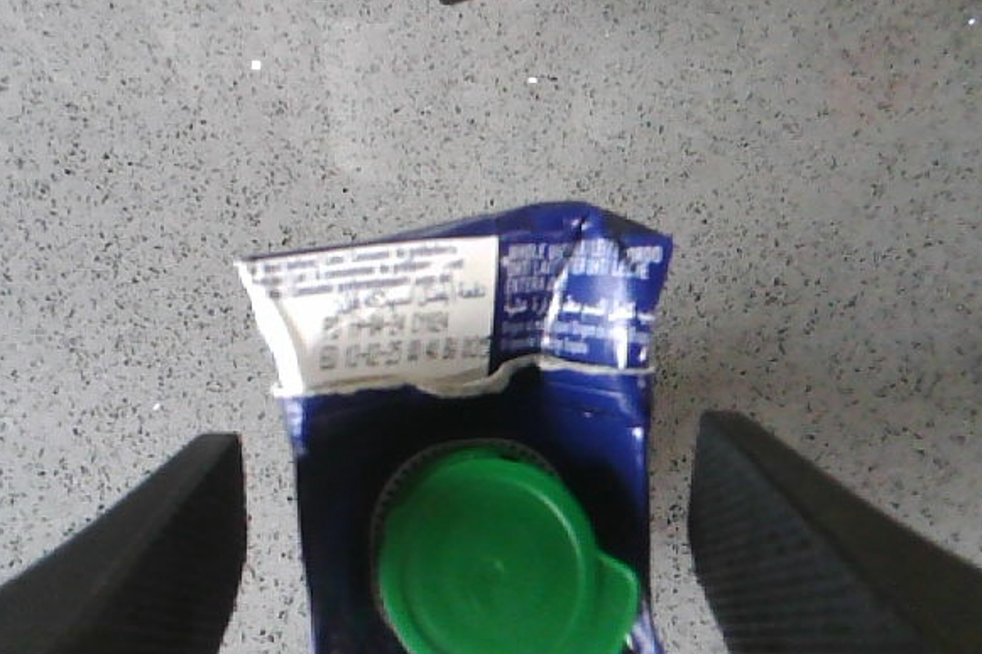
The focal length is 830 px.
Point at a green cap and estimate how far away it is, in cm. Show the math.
Pixel: (496, 573)
Edge pixels: (409, 653), (583, 513)
Size in the image = √((583 − 409)² + (653 − 513)²) = 223 px
Actual size ≈ 3.1 cm
Depth = focal length × actual size / size in the image = 830 × 3.1 / 223 = 11.5 cm
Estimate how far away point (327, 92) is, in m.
0.35
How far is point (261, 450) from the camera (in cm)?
31.1
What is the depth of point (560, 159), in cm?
35.4
